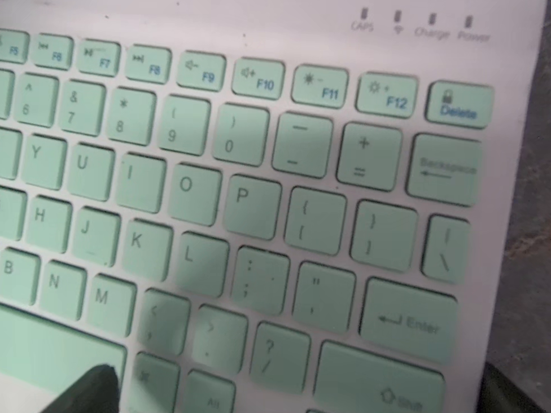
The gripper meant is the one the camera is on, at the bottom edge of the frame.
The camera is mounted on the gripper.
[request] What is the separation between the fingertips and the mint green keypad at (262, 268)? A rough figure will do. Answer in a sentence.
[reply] It measures 3 cm.
